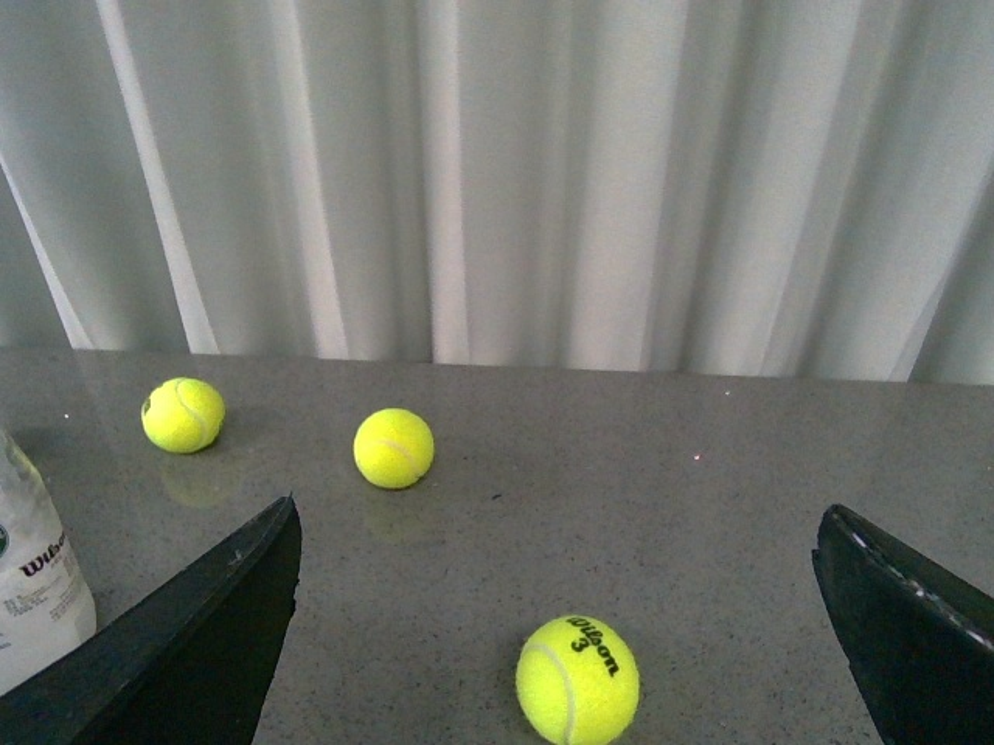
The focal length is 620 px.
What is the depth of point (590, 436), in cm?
60.5
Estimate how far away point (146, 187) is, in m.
0.642
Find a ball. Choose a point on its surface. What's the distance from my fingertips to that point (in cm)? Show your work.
Where the fingertips would meet: at (546, 518), depth ~ 10.0 cm
Ball: at (576, 679), depth ~ 31.4 cm
Forward = object depth - fingertip depth = 31.4 - 10.0 = 21.4 cm
Right of the fingertips ~ 3.3 cm
Down from the fingertips ~ 13.0 cm
Straight-line distance = sqrt(forward**2 + right**2 + down**2) = sqrt(21.4**2 + 3.3**2 + 13.0**2) = 25.3 cm
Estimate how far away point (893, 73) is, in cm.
57.1
